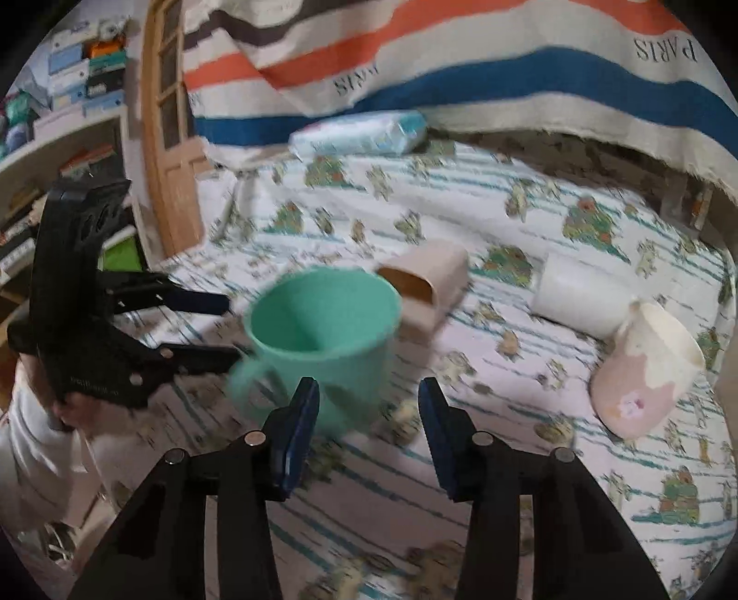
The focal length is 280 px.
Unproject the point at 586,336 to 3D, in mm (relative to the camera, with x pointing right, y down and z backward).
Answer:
(249, 28, -252)

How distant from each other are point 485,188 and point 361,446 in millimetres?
312

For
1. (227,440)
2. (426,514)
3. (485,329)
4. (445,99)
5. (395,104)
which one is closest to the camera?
(426,514)

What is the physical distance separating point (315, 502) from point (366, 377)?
86mm

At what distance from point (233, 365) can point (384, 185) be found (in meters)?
0.320

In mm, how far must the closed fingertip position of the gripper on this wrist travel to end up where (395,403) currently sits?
84

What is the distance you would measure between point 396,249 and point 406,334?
19.0 cm

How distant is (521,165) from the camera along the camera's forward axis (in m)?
0.324

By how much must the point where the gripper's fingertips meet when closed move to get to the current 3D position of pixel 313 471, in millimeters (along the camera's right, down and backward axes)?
(-36, 66, -29)

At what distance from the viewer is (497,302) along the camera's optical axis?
0.313 m

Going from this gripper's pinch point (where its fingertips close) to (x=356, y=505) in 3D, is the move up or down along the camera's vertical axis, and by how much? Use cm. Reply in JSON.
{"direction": "down", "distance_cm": 7.8}

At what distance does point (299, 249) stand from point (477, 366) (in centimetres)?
34.7

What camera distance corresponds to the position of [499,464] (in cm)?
6.4

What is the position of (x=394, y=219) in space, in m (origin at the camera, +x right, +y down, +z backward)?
(0.037, -0.134, -0.397)

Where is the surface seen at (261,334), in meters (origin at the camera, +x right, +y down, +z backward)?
(-0.065, 0.014, -0.162)

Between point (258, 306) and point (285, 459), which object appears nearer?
point (285, 459)

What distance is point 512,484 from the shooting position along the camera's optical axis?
5.6 cm

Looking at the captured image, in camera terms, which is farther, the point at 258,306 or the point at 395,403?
the point at 395,403

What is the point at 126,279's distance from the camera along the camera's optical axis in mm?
162

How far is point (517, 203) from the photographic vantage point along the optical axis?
29.2cm

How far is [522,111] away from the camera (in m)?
0.247

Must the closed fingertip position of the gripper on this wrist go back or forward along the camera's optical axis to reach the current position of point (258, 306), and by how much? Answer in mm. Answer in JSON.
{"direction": "forward", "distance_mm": 36}

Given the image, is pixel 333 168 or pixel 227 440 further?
pixel 333 168

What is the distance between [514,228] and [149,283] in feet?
1.272

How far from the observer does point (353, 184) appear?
0.395m

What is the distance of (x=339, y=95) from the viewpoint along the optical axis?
0.406 metres

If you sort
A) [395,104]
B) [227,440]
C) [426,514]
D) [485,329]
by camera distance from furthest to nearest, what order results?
[395,104] > [485,329] > [227,440] > [426,514]
